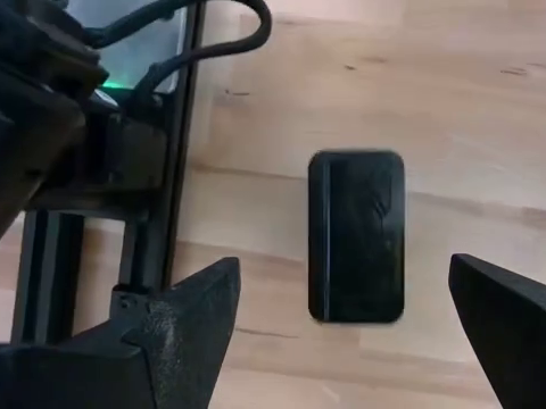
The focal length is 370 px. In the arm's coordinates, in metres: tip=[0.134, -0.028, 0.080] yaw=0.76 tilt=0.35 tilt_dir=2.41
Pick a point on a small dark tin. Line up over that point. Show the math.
Small dark tin: at (357, 236)
Where the gripper would land: (338, 265)
Error right in the picture ≈ 0.007 m
Error up in the picture ≈ 0.010 m
Picture right, in the arm's axes = (cos(yaw), sin(yaw)) = (cos(0.76), sin(0.76)) = (0.725, 0.689)
Picture up, in the arm's axes = (-sin(yaw), cos(yaw)) = (-0.689, 0.725)
Move = error right × picture right + error up × picture up = 0.007 × (0.725, 0.689) + 0.010 × (-0.689, 0.725) = (-0.002, 0.012) m
New position = tip + move = (0.134, -0.028) + (-0.002, 0.012) = (0.132, -0.016) m
Distance to move = √((-0.002)² + 0.012²) = 0.012 m
Lined up before the move (within 0.02 m)? 0.012 < 0.02, so yes
